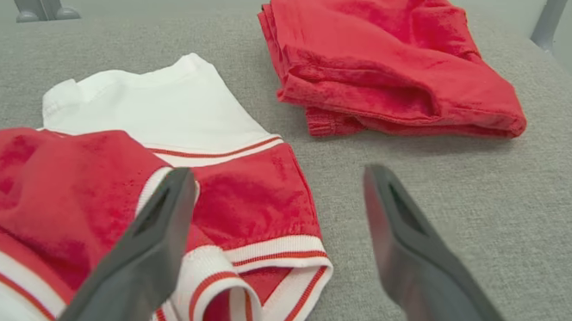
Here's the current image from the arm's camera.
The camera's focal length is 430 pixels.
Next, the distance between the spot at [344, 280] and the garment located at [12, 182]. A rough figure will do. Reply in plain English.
I get 16 centimeters.
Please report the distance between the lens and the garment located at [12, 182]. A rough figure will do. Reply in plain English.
It's about 17 centimeters away.
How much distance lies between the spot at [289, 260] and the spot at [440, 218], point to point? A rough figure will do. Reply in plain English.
Somewhere around 9 centimeters.
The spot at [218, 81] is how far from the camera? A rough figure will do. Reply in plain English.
31 centimeters or so.
